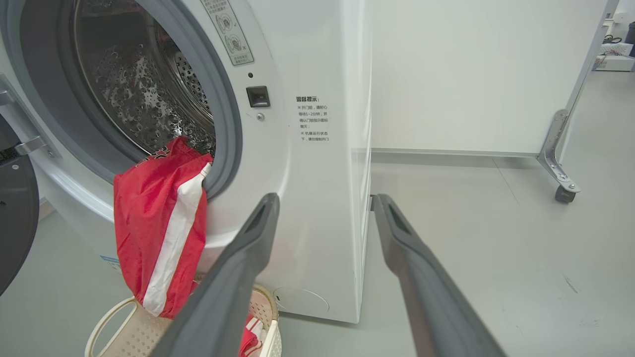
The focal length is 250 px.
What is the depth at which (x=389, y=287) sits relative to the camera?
1.779ft

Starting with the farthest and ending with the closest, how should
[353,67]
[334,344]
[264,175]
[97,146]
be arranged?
[334,344], [97,146], [264,175], [353,67]

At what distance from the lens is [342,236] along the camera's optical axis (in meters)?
0.32

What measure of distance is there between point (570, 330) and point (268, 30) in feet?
2.31

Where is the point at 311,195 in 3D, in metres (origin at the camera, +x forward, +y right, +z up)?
(0.290, -0.006, -0.022)

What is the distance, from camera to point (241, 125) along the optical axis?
0.897 feet

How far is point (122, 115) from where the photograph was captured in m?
0.52

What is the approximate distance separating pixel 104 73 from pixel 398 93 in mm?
752

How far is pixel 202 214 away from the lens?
33.2 cm

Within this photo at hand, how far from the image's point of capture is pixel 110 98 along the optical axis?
0.49 metres

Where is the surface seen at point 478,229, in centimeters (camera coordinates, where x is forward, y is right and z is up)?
(65.4, 44.3, -14.1)

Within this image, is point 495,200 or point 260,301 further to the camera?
point 495,200

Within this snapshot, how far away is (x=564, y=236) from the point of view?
1.960 feet

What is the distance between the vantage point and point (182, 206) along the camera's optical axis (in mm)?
310

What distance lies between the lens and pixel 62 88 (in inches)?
13.31

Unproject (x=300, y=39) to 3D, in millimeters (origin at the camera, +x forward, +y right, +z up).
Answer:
(193, -12, 110)

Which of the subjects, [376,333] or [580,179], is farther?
[580,179]

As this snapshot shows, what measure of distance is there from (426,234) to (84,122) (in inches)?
30.19

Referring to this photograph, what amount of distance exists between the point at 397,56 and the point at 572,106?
0.55m

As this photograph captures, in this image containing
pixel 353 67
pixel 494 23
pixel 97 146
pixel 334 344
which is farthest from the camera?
pixel 494 23

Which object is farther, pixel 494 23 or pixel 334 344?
pixel 494 23

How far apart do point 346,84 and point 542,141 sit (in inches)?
35.72

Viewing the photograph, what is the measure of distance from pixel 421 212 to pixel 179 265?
2.116 feet
